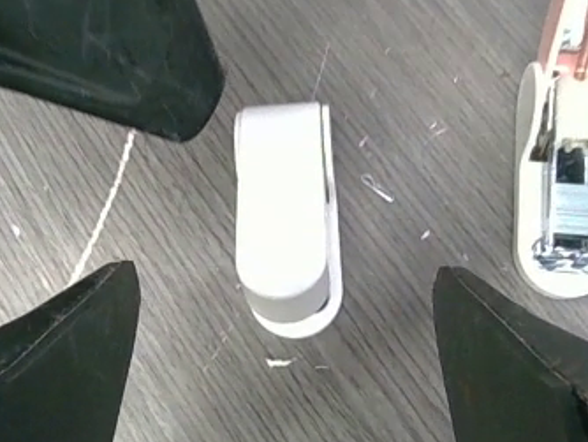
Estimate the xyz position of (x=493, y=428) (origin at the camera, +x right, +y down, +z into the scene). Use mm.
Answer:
(31, 32, 109)

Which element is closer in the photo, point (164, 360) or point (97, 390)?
point (97, 390)

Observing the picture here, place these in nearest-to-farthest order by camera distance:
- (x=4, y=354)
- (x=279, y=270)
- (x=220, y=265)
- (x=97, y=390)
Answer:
(x=4, y=354) < (x=97, y=390) < (x=279, y=270) < (x=220, y=265)

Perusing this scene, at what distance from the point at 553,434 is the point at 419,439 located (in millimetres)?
115

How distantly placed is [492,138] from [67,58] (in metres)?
0.150

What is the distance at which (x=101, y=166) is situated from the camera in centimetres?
22.1

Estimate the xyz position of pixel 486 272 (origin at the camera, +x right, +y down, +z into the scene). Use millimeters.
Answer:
(56, 15, 203)

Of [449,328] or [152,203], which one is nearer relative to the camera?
[449,328]

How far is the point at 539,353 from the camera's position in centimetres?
9.5

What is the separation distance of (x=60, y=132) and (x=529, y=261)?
0.496 feet

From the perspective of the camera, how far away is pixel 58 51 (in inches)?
3.62

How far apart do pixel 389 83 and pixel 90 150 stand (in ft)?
0.323

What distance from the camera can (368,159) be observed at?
214 millimetres

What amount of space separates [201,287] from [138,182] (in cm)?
4.0

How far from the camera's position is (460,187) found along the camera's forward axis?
0.687 feet

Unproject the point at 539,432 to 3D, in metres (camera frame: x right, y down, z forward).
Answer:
(0.032, 0.027, 0.090)

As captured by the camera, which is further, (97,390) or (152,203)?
(152,203)

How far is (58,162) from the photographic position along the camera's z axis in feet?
0.732

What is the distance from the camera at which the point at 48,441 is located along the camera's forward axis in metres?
0.100

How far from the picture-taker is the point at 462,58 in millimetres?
218

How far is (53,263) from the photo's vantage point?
21.6 cm

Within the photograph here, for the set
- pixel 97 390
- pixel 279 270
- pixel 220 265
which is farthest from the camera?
pixel 220 265
